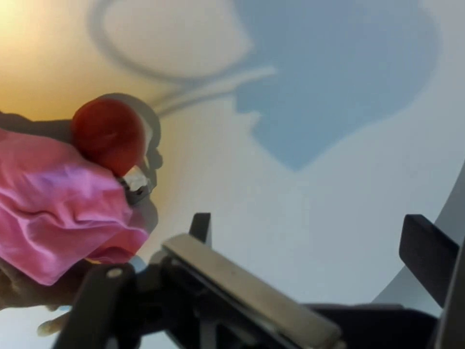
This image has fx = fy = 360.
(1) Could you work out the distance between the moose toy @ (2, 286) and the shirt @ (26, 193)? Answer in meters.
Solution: 0.125
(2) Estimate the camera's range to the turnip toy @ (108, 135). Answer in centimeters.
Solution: 34.2
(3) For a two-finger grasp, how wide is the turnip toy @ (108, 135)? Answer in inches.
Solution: 3.1
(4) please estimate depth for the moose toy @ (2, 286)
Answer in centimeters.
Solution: 39.1
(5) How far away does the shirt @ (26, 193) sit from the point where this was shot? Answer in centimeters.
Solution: 34.6
